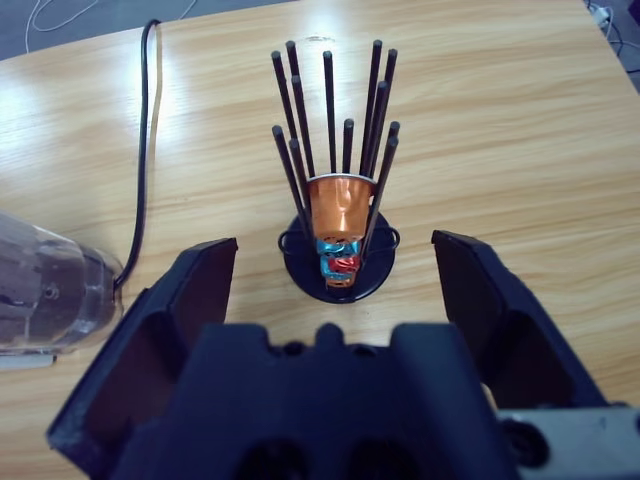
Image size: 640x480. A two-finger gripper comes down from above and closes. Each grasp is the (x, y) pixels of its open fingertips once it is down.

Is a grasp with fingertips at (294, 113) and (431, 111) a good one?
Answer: No

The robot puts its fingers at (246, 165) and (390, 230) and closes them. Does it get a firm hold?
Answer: Yes

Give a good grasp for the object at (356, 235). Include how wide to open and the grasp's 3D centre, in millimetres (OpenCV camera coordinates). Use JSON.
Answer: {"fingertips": [[267, 197], [413, 174]], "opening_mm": 66, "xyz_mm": [6, -30, 133]}

